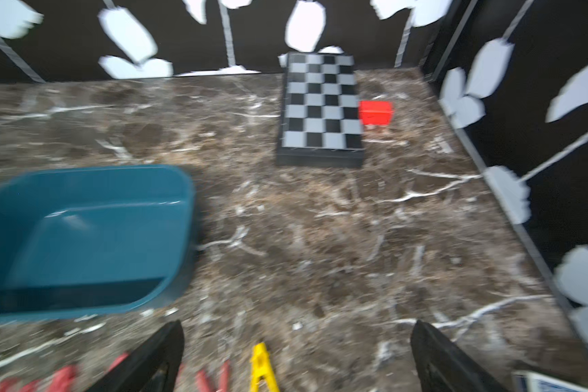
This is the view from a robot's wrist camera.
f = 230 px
fingers-to-red clothespin @ (205, 386) vertical offset, gripper frame:
Down 7 inches.
lateral move to align with the red clothespin @ (205, 386):
Left 4 inches.
